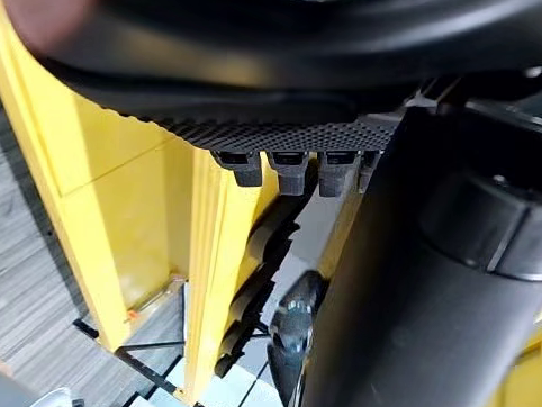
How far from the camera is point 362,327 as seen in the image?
0.07m

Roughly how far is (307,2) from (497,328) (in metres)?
0.06

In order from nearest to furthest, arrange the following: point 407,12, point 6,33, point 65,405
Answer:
point 407,12
point 6,33
point 65,405

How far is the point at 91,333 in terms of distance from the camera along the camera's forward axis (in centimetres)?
138.5

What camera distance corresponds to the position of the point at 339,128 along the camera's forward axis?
3.22 inches

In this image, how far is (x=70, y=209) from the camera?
829 mm

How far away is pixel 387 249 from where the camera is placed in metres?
0.06

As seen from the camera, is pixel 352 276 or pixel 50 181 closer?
pixel 352 276

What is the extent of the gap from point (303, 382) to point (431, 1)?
91 millimetres

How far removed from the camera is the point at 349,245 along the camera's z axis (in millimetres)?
70

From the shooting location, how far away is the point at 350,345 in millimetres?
69

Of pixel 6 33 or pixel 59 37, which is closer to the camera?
pixel 59 37

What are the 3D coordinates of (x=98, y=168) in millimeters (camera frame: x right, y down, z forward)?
(-381, -79, 831)

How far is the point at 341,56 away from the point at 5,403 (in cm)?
76.4

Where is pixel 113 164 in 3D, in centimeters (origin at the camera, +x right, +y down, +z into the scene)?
(-36.3, -9.0, 86.1)

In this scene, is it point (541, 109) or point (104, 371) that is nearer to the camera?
point (541, 109)

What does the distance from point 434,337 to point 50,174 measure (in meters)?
0.83

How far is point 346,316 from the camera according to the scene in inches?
2.73

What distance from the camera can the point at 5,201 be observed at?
0.93 m

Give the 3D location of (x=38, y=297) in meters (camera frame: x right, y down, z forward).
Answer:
(-0.722, 0.298, 1.172)

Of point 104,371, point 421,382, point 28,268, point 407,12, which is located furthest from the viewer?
point 104,371

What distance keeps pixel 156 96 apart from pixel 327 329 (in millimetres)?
60
